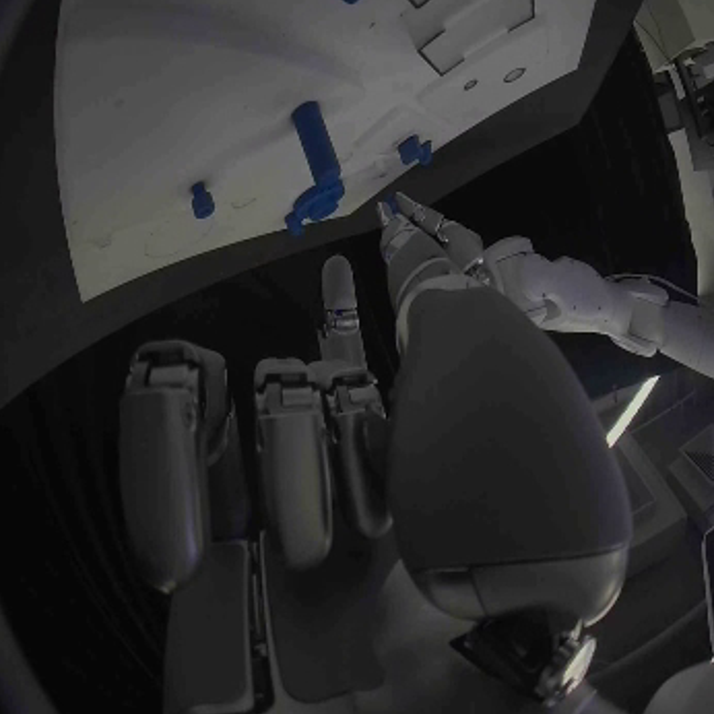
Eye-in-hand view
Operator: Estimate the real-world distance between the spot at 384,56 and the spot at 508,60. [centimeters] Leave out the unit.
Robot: 11.4
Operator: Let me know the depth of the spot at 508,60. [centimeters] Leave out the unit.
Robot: 14.6
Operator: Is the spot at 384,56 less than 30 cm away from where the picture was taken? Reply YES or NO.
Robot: YES.
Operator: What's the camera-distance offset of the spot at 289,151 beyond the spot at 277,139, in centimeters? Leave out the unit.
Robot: 2.5
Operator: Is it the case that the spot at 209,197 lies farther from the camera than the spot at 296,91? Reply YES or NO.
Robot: YES.
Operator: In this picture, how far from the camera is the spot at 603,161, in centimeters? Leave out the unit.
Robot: 82.2
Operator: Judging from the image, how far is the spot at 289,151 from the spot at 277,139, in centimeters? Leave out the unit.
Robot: 2.7
